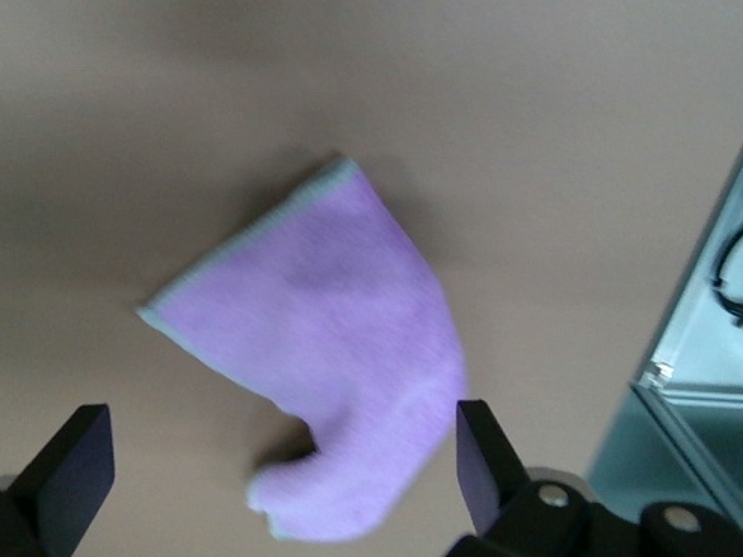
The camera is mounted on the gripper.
[request] Work out how far the gripper fingertips are from the towel at (316, 308).
a) 111 millimetres
b) 207 millimetres
c) 385 millimetres
d) 59 millimetres
[reply] a
